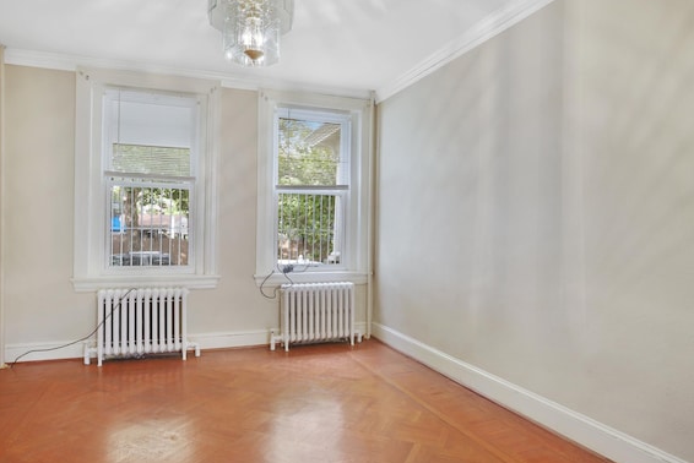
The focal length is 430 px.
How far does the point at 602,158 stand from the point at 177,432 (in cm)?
282

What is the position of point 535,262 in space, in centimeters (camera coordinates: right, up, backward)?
(118, -20, -276)

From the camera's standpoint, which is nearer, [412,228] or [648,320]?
[648,320]

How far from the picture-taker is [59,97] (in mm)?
3781

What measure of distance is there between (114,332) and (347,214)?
2.56m

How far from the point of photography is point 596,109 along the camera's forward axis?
2.40 metres

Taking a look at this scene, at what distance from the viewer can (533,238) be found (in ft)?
9.10

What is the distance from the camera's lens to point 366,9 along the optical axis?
9.83 ft

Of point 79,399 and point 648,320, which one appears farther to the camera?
point 79,399

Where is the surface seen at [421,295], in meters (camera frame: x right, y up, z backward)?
(0.67, -0.59, -3.96)

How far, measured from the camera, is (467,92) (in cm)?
340

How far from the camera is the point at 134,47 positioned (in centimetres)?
361

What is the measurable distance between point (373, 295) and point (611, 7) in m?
3.29

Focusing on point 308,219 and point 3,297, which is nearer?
point 3,297

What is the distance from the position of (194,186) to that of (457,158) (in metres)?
2.50

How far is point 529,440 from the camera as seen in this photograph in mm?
2496

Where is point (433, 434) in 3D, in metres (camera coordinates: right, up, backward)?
(0.51, -1.20, -2.55)

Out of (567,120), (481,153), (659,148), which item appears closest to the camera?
(659,148)

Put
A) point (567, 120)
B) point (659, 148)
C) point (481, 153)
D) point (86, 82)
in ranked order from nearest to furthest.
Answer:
point (659, 148)
point (567, 120)
point (481, 153)
point (86, 82)

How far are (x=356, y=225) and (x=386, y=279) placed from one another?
2.29 ft

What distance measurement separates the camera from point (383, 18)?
3141mm

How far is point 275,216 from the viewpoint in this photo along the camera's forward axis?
447cm

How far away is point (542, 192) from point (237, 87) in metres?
3.03
